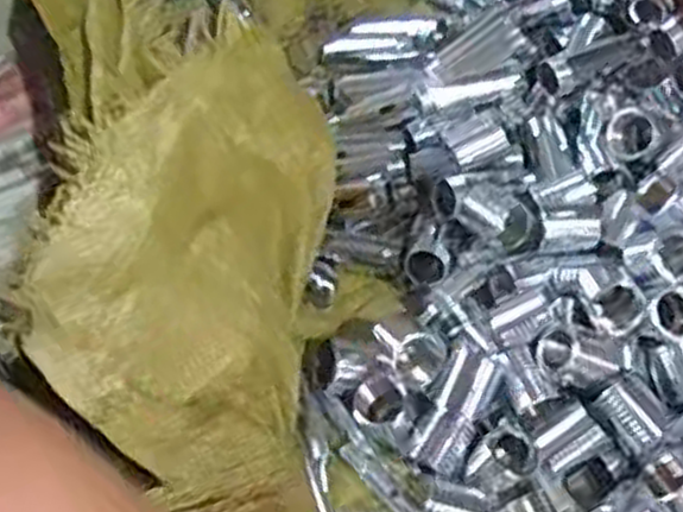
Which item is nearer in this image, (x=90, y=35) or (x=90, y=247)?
(x=90, y=247)

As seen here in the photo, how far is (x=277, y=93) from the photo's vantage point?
19.82 inches

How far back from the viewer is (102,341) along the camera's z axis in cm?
46.4

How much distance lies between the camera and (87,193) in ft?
1.58

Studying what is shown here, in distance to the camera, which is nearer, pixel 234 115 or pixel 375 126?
pixel 234 115

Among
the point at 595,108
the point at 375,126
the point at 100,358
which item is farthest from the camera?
the point at 375,126

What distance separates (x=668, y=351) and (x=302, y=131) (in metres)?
0.22

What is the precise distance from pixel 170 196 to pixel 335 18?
0.27 m

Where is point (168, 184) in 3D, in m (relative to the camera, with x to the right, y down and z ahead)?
(-0.086, -0.036, 0.473)

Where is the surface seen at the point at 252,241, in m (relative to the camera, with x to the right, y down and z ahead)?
(-0.045, -0.007, 0.484)

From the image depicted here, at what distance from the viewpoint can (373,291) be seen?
1.798 ft

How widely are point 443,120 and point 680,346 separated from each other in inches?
8.01

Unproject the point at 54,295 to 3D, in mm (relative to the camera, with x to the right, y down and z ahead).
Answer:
(-145, 20, 481)

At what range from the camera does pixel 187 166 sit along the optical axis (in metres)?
0.48

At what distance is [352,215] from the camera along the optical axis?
0.56 m

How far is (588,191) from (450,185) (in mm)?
80

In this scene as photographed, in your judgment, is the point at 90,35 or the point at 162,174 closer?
the point at 162,174

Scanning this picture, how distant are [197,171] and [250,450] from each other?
0.464 feet

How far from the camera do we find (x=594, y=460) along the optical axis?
46.4 centimetres

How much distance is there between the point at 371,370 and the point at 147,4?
0.26 metres

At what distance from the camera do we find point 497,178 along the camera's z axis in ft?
1.80

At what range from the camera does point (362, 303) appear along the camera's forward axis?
0.54 meters

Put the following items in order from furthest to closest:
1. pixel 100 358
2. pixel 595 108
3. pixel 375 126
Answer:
1. pixel 375 126
2. pixel 595 108
3. pixel 100 358
